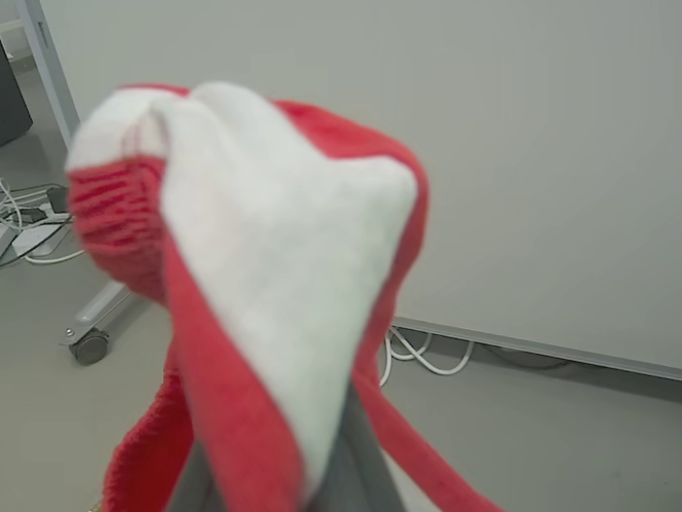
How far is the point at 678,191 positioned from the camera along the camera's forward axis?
548 millimetres

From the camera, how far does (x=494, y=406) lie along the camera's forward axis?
718mm

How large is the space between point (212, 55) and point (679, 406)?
77.7 centimetres

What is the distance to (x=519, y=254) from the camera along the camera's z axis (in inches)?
25.37

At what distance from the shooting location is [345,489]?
64 millimetres

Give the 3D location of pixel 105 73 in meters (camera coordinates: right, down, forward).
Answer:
(-0.334, -0.260, 0.697)

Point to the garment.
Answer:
[273,334]

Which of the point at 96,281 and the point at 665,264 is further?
the point at 96,281

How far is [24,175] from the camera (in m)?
1.535

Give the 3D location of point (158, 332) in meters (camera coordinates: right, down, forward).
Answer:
(-0.327, 0.136, 0.866)

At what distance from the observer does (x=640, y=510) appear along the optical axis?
1.926ft

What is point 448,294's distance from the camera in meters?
0.713

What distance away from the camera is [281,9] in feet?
1.882

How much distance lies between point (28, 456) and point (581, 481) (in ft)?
2.437

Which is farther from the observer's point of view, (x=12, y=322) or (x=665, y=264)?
(x=12, y=322)

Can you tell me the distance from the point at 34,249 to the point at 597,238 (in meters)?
1.140

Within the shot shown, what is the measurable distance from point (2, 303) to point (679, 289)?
45.05 inches

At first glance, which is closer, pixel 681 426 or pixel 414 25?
pixel 414 25
